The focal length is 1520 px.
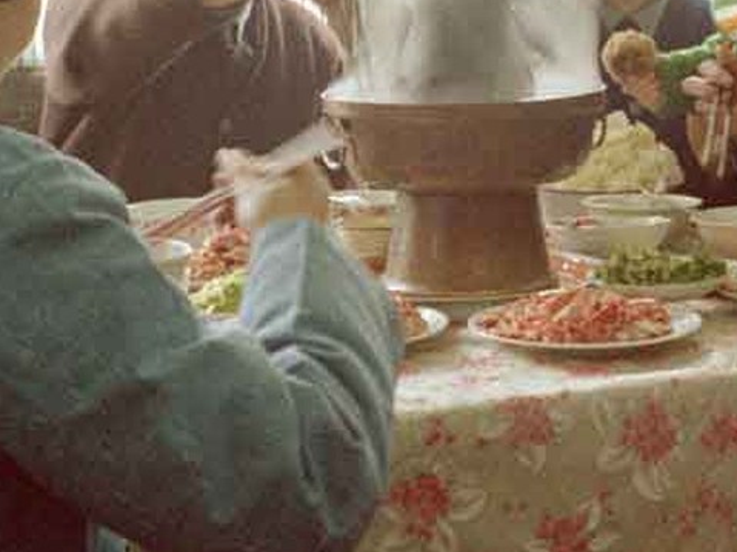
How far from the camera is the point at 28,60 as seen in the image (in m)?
4.99

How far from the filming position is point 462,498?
61.2 inches

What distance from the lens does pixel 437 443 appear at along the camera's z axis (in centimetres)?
155

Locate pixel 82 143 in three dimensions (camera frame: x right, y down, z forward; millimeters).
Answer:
(-544, -255, 3022)

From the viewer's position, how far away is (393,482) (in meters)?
1.53

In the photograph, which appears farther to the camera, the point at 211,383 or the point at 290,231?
the point at 290,231

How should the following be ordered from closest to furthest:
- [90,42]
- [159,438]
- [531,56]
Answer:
[159,438]
[531,56]
[90,42]

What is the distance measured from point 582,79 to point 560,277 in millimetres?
350

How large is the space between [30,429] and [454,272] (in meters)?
1.09

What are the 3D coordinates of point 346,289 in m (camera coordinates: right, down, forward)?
(-0.02, 0.01, 1.20)

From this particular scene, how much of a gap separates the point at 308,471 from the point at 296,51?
2.31m

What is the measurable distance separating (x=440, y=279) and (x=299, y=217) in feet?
2.65

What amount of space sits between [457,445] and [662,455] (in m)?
0.23

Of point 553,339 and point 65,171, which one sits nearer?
point 65,171

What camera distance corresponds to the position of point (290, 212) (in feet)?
4.14

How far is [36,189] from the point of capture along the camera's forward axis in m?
1.00

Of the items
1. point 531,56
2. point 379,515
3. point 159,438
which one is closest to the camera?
point 159,438

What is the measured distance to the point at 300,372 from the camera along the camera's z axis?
1.11 m

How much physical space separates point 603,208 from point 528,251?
1.08 ft

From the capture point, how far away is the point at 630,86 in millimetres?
2799

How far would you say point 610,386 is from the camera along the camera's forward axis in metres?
1.61

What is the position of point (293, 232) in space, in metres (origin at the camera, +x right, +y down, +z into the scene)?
(-0.06, -0.03, 1.22)

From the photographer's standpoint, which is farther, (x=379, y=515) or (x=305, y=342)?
(x=379, y=515)
